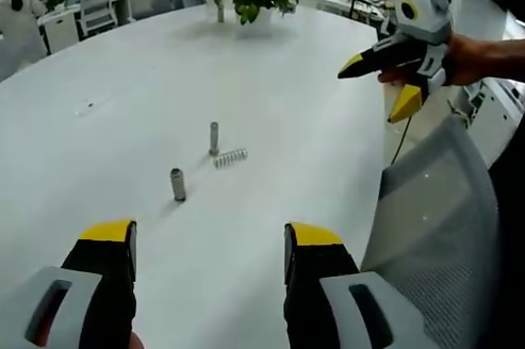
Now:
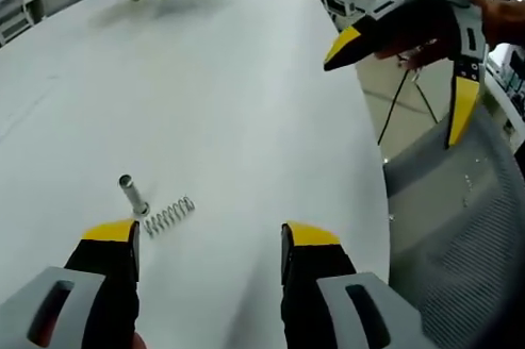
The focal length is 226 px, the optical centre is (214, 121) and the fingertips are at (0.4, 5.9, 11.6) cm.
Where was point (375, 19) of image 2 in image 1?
[374, 51]
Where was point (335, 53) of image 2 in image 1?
[345, 69]
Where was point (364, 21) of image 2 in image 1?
[369, 52]
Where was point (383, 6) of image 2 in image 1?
[384, 43]
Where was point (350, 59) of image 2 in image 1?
[354, 74]
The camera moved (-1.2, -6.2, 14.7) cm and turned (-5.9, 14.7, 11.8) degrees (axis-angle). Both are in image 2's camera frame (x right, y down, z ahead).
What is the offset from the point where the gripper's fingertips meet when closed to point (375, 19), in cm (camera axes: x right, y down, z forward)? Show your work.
Same point in image 1: (374, 51)
Lens distortion: large, but it has little effect on this depth
With the camera's turn undone = (374, 51) rotated by (5.9, -14.7, -11.8) degrees = (286, 12)
Parallax in x = 286 - 375 = -89 px
Pixels from centre = 286 - 214 = 72 px
Depth = (focal length * move right - pixels from centre * move ahead) / parallax = (226 * (-1.2) - 72 * 14.7) / (-89) = (-271.2 - 1058.4) / (-89) = -1329.6 / (-89) = 14.9 cm
Right of the camera: about 14.4 cm
Down from the camera: about -9.2 cm
From the fingertips = (right, down, depth) - fingertips = (14.4, -9.2, 14.9) - (0.4, 5.9, 11.6) = (14.0, -15.1, 3.3) cm
Between the fingers? no
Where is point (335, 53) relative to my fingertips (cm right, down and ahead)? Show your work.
Same point in image 1: (345, 69)
Lens distortion: too large to triangulate
Depth by eye: about 16.5 cm
Right of the camera: about 10.3 cm
Down from the camera: about -5.8 cm
From the fingertips = (right, down, depth) - fingertips = (10.3, -5.8, 16.5) - (0.4, 5.9, 11.6) = (9.9, -11.7, 4.9) cm
Between the fingers? no
